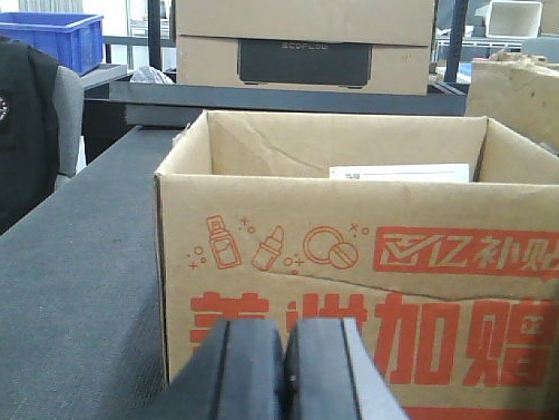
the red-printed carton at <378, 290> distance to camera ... 0.277 m.
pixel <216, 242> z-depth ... 0.271 m.
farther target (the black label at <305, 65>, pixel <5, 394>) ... The black label at <305, 65>.
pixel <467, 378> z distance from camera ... 0.294 m.
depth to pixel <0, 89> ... 1.095 m.
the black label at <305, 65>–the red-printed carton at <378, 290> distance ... 0.850 m.
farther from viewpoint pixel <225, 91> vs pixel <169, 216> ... Pixel <225, 91>.
